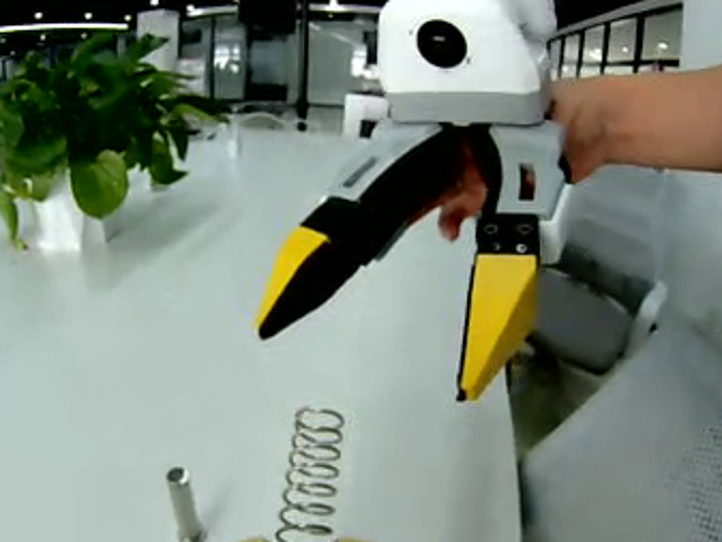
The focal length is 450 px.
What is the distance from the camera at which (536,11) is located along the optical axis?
17.7cm

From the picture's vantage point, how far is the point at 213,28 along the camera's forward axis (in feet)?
17.12

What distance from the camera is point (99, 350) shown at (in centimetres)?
36.5

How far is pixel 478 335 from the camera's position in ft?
0.49

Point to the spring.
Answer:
[311, 487]

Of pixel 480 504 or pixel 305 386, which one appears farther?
pixel 305 386

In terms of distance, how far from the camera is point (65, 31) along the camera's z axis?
183.14 inches

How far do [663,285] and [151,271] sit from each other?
1.54 metres

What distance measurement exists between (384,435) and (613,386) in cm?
17.2

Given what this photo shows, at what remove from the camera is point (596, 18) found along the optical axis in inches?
180.63

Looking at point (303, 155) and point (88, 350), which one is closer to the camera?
point (88, 350)

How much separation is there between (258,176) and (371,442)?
2.559 ft

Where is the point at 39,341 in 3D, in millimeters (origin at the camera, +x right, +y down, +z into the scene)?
(-314, 59, 362)

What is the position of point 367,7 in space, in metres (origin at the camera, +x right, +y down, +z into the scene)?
(0.219, -3.611, 5.468)

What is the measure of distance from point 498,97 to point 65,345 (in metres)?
0.41

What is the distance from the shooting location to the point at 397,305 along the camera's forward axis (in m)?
0.51

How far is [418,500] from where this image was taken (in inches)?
10.72

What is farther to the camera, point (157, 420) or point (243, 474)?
point (157, 420)
